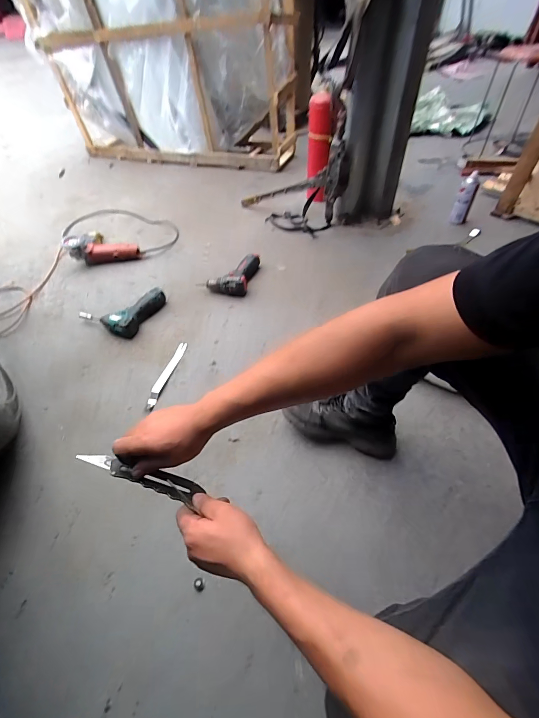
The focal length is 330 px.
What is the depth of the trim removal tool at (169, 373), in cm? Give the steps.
Edge pixels: (184, 343), (146, 410)
Real span parallel to the image plane ≈ 21.6 cm
Span in pixels = √((184 - 146)² + (410 - 343)²) = 77 px
Distance = focal length · real span / span in pixels = 330 · 21.6 / 77 = 92.6 cm
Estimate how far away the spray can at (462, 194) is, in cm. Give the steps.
Edge pixels: (476, 170), (454, 225)
Real span parallel to the image plane ≈ 23.3 cm
Span in pixels = √((476 - 454)² + (225 - 170)²) = 59 px
Distance = focal length · real span / span in pixels = 330 · 23.3 / 59 = 130.3 cm
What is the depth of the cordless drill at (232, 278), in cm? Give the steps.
Edge pixels: (207, 289), (259, 255)
Real span parallel to the image plane ≈ 21.9 cm
Span in pixels = √((259 - 207)² + (289 - 255)²) = 62 px
Distance = focal length · real span / span in pixels = 330 · 21.9 / 62 = 116.6 cm
